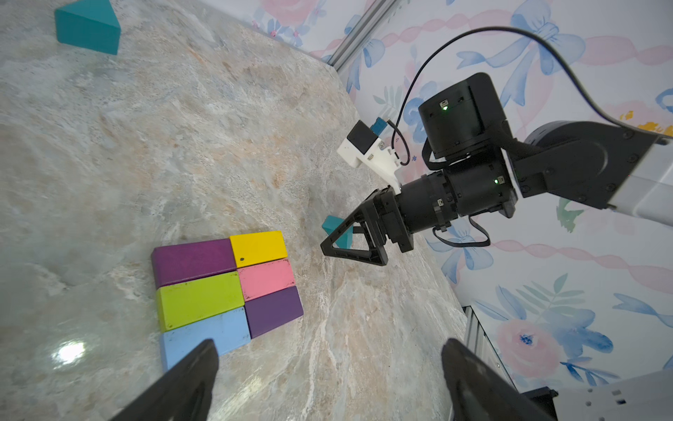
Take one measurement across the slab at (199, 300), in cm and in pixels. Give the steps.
Real span ≈ 3.0 cm
Edges: (195, 280), (203, 319)
Apparent span = sqrt((203 - 195)^2 + (319 - 280)^2) = 40 px
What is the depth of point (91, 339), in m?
0.150
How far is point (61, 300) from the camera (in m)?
0.148
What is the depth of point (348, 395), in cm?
26.3
